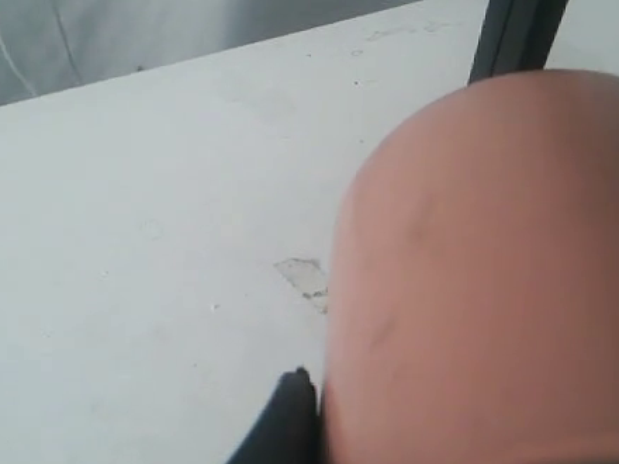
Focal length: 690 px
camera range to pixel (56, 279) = 437 mm
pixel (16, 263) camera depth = 445 mm
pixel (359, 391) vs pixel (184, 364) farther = Pixel (184, 364)
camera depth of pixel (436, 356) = 83 mm
